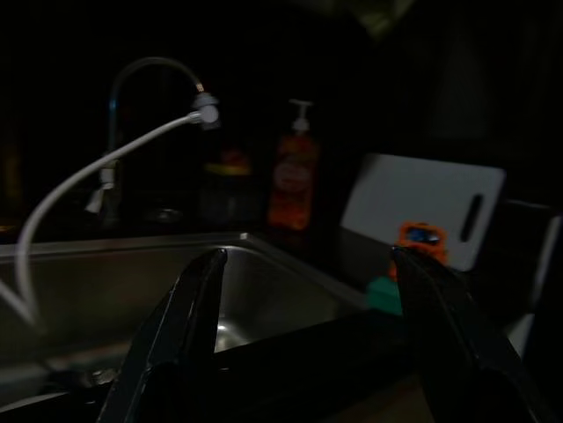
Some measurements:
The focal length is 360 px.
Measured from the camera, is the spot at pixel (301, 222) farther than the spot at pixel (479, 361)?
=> yes
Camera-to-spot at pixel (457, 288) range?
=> approx. 8.1 cm
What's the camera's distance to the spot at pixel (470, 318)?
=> approx. 7.3 cm
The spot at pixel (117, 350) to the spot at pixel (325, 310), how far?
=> approx. 38.1 cm
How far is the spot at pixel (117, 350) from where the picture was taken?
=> approx. 61.8 cm
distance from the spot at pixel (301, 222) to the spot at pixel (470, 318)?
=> approx. 69.9 cm
